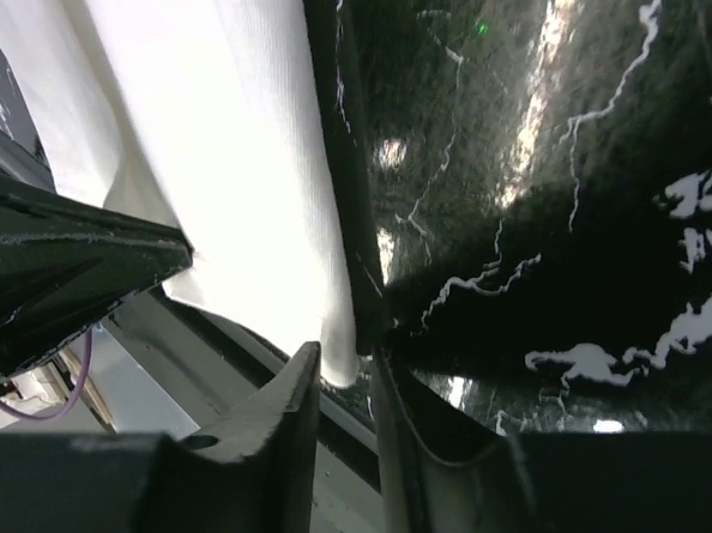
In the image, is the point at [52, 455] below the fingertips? yes
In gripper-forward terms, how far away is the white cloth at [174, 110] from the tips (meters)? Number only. 0.059
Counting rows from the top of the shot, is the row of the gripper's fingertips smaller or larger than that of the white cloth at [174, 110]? larger
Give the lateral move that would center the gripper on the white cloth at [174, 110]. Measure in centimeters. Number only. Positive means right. -5.4
